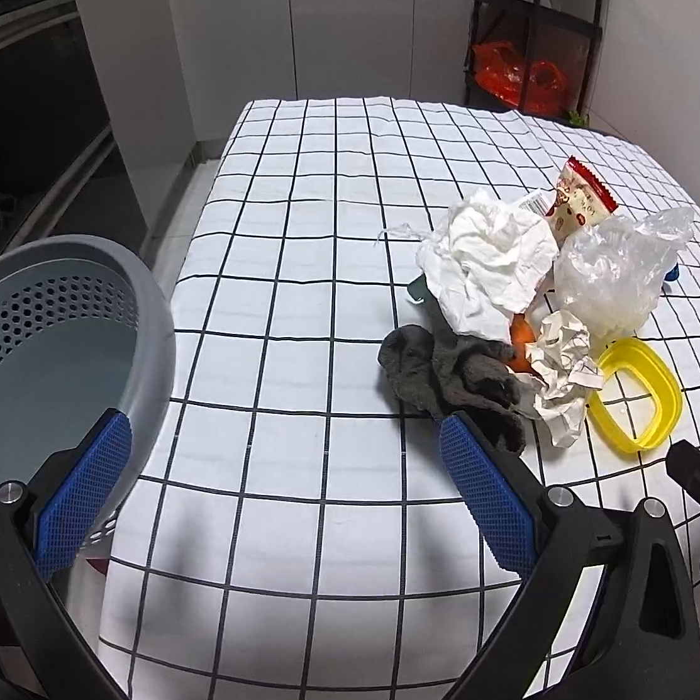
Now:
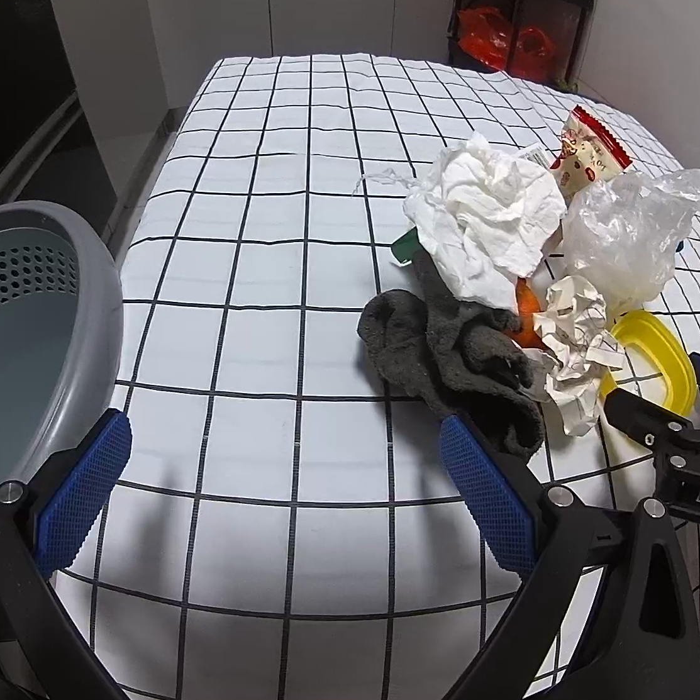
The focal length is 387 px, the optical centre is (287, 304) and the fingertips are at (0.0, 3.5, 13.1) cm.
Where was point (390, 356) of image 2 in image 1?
[404, 379]
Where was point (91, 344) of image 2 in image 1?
[150, 365]
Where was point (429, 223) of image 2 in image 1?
[436, 270]
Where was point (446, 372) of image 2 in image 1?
[447, 390]
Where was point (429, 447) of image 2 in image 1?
[434, 454]
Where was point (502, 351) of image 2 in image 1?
[493, 374]
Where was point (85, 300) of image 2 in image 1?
[143, 327]
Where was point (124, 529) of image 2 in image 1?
[171, 522]
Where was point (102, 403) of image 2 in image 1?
[158, 416]
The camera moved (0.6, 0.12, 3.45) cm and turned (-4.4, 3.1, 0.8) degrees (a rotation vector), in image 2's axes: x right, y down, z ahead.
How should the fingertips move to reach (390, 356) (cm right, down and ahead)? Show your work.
In image 1: (404, 379)
Lens distortion: too large to triangulate
Estimated depth ~ 13.9 cm
Right of the camera ~ 3.9 cm
Down from the camera ~ 1.9 cm
From the fingertips = (right, down, depth) - fingertips = (3.9, 1.9, 13.9) - (0.0, 3.5, 13.1) = (3.9, -1.6, 0.8) cm
Between the fingers? maybe
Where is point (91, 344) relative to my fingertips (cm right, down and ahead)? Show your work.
In image 1: (150, 365)
Lens distortion: too large to triangulate
Estimated depth ~ 16.0 cm
Right of the camera ~ -8.9 cm
Down from the camera ~ 1.8 cm
From the fingertips = (right, down, depth) - fingertips = (-8.9, 1.8, 16.0) - (0.0, 3.5, 13.1) = (-8.9, -1.7, 2.9) cm
Between the fingers? no
